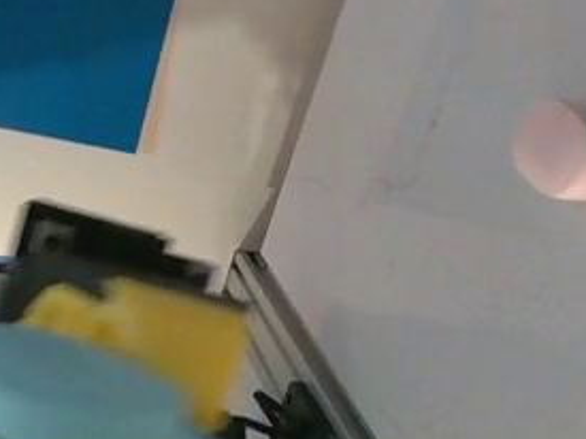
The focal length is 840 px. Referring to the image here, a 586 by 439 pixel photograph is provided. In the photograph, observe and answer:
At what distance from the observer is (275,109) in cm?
80.6

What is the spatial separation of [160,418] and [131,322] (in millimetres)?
41

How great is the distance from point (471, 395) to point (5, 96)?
0.473 metres

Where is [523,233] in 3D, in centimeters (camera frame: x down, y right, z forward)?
(0.8, 12.2, 46.1)

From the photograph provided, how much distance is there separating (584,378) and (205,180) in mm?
478

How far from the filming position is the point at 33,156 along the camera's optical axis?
0.746 metres

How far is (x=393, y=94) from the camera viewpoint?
0.621 m

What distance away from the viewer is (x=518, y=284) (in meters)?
0.457

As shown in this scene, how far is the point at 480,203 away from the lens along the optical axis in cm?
50.2

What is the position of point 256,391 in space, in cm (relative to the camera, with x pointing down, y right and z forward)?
(15.3, -3.3, 73.8)

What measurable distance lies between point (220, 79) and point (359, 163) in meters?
0.190

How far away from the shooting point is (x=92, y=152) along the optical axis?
30.01 inches

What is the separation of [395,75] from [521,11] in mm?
135

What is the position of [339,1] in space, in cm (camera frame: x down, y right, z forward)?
(-19.7, 4.1, 78.6)

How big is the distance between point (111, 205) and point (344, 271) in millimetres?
261

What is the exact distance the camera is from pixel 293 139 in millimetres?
810

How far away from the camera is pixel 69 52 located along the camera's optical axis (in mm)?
721

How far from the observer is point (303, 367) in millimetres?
658
